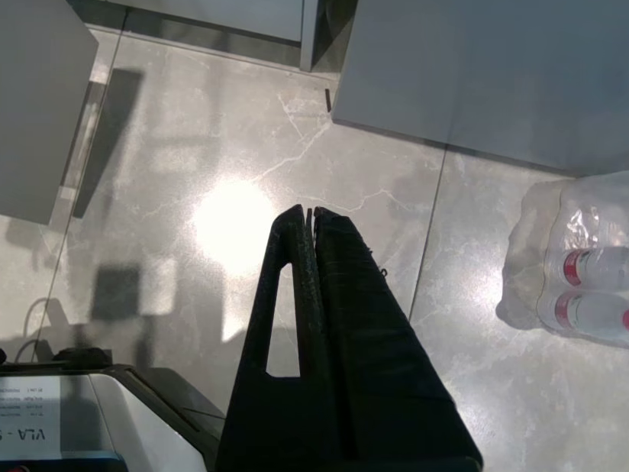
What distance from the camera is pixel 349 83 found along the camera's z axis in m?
0.664

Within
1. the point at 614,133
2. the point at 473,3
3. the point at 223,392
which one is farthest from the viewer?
the point at 223,392

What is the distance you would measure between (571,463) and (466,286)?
0.316 meters

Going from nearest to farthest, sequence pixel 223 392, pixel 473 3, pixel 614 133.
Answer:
pixel 473 3, pixel 614 133, pixel 223 392

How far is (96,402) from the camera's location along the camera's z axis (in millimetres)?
532

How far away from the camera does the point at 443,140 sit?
0.790m

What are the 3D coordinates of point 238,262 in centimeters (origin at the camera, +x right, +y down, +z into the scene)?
(-12.7, 4.3, 79.3)

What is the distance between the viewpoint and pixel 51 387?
1.742 ft

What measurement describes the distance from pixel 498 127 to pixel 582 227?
198mm

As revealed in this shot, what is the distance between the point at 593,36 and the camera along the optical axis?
1.548 feet

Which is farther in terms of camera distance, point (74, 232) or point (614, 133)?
point (74, 232)

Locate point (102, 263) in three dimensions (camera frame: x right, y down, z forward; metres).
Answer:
(-0.353, 0.045, 0.783)

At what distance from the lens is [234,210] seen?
800 mm

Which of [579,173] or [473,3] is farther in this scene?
[579,173]

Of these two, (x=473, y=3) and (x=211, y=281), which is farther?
(x=211, y=281)

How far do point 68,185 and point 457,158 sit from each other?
2.123ft

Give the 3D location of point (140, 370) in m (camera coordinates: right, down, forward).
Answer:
(-0.286, 0.219, 0.774)

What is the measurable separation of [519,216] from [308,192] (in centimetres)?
34.3

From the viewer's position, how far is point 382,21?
0.510m

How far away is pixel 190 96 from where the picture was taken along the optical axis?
31.98 inches

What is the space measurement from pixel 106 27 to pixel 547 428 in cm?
97.8

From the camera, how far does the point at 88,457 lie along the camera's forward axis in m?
0.527

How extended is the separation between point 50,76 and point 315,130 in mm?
403
